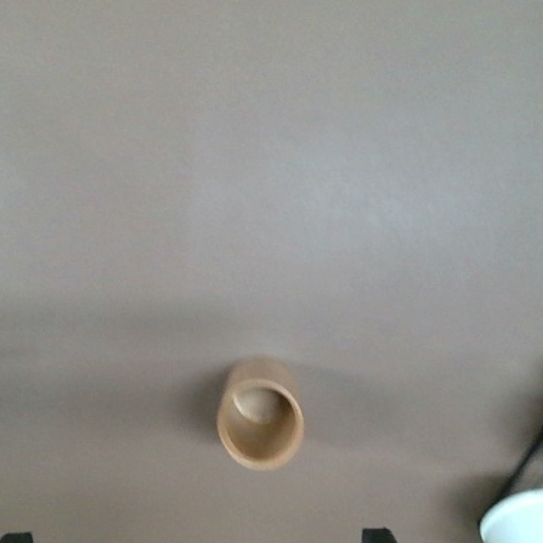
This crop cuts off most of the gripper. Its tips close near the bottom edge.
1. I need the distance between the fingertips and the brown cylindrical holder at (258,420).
43.9 cm
